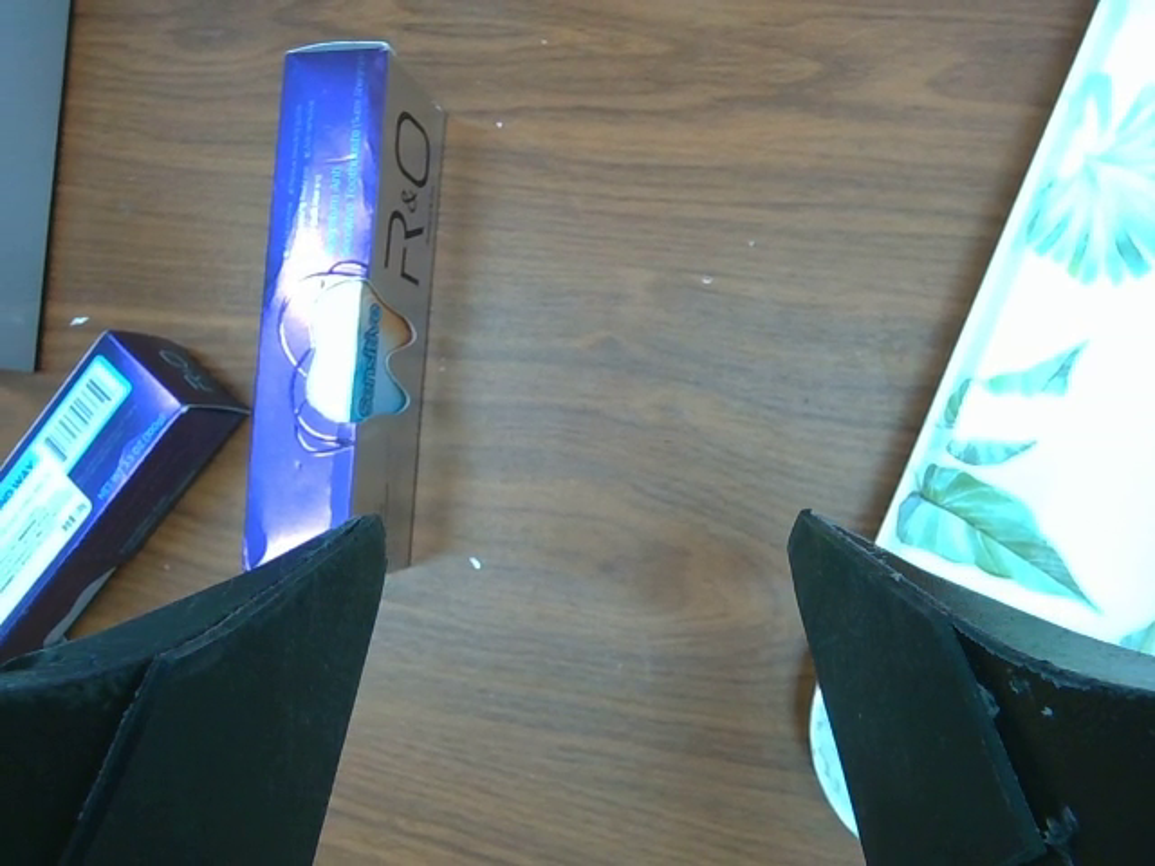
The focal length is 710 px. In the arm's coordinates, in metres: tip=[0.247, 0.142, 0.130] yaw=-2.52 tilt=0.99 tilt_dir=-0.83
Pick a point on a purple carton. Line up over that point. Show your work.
Purple carton: pixel (363, 134)
Where the gripper would land: (647, 523)
Gap right in the image ≈ -0.089 m
Gap up in the image ≈ 0.133 m
Image right, in the arm's axes = (cos(yaw), sin(yaw)) = (cos(-2.52), sin(-2.52)) = (-0.813, -0.582)
Image up, in the arm's axes = (-sin(yaw), cos(yaw)) = (0.582, -0.813)
Move = gap right * image right + gap up * image up = -0.089 * (-0.813, -0.582) + 0.133 * (0.582, -0.813) = (0.150, -0.056) m
Target = tip + move = (0.247, 0.142) + (0.150, -0.056) = (0.397, 0.086) m
Distance to move = sqrt(0.150^2 + (-0.056)^2) = 0.160 m
Already lined up (within 0.02 m)? 0.160 >= 0.02, so no
